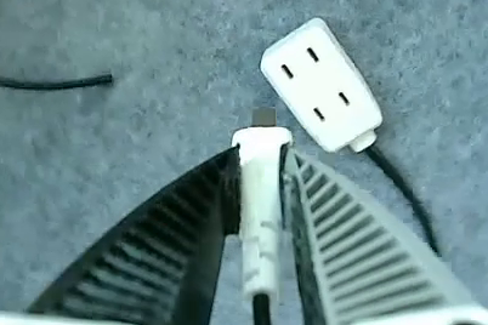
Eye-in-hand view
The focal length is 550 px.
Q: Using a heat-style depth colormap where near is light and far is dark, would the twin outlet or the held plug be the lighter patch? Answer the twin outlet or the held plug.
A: the held plug
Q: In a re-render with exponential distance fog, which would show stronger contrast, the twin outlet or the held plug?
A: the held plug
